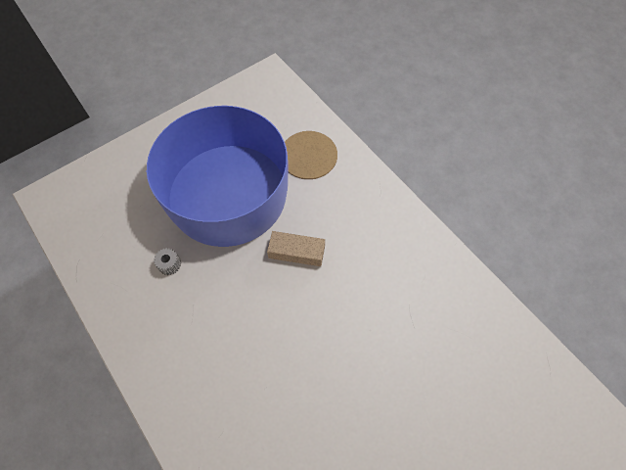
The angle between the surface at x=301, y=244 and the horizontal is 0°.
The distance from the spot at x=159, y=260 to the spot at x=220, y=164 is 20 cm.
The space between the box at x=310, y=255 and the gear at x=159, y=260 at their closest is 13 cm.
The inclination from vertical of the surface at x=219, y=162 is 90°.
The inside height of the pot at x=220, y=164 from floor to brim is 9 cm.
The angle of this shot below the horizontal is 64°.
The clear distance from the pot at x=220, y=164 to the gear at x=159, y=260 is 3 cm.
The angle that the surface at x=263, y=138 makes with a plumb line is 4°.
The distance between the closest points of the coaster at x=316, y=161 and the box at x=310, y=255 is 11 cm.
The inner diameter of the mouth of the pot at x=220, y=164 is 20 cm.
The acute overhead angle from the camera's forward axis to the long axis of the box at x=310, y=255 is 80°.
